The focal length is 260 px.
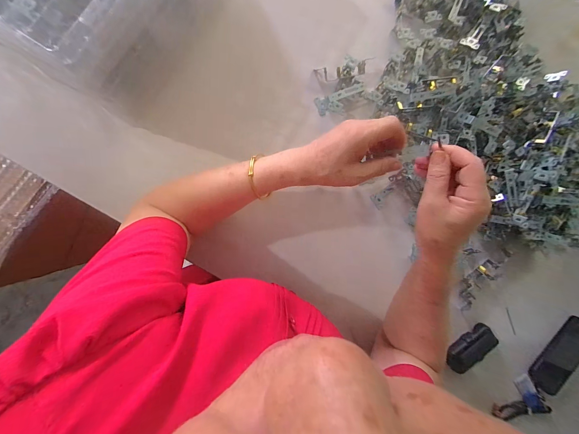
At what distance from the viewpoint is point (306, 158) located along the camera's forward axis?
0.325 meters

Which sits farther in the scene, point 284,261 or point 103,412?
point 284,261

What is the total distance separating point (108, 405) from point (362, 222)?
429 millimetres

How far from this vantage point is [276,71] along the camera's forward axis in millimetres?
452

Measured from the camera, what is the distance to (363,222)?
0.492 m

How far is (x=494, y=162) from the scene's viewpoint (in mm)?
513

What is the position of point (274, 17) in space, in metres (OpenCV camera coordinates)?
(-0.027, -0.366, 0.475)

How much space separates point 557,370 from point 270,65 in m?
0.851

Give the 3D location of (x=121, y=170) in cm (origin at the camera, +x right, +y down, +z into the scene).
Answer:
(-27.4, -7.6, 42.4)

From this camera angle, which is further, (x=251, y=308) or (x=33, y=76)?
(x=33, y=76)

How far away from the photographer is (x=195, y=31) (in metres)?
0.404

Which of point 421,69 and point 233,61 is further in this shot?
point 421,69

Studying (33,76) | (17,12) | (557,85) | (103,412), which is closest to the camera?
(103,412)

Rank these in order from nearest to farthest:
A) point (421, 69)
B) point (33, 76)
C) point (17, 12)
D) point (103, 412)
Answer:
point (103, 412)
point (17, 12)
point (33, 76)
point (421, 69)

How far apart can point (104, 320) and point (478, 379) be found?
682 millimetres

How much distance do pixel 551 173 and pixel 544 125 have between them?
10.5 centimetres

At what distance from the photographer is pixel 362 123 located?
30.5cm

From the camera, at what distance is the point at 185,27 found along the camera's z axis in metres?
0.394

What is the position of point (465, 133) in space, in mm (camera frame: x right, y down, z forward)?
(340, -161, 500)

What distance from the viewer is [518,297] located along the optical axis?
55.1 cm

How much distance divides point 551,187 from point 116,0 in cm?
77.4

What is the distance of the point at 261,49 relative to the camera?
17.52 inches

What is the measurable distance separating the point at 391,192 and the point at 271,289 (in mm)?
313
